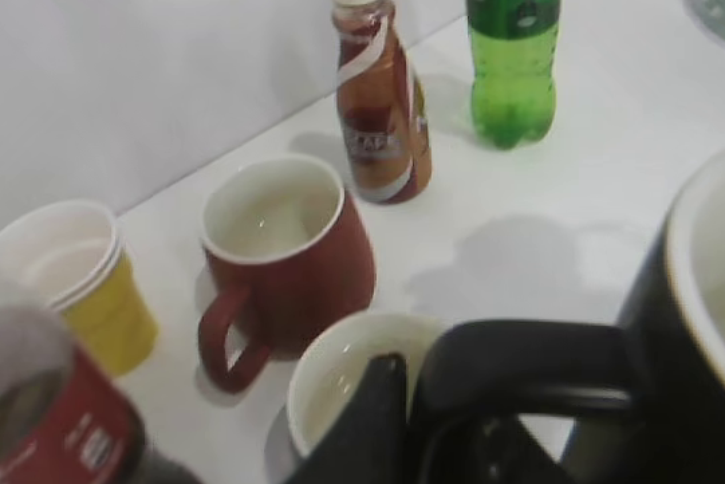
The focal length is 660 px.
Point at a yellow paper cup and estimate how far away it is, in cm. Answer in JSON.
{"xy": [75, 284], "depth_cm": 33.1}
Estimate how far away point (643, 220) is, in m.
0.416
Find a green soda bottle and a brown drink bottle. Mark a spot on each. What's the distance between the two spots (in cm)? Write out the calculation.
Green soda bottle: at (516, 24), depth ≈ 40.6 cm
Brown drink bottle: at (379, 91), depth ≈ 38.8 cm
Difference across the image ≈ 9.4 cm
Depth difference = 40.6 − 38.8 = 1.8 cm
Distance = √(difference across the image² + depth difference²) = √(9.4² + 1.8²) = 9.6 cm
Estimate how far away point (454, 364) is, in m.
0.093
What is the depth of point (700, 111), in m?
0.480
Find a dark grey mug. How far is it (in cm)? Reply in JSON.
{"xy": [668, 406], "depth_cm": 8.6}
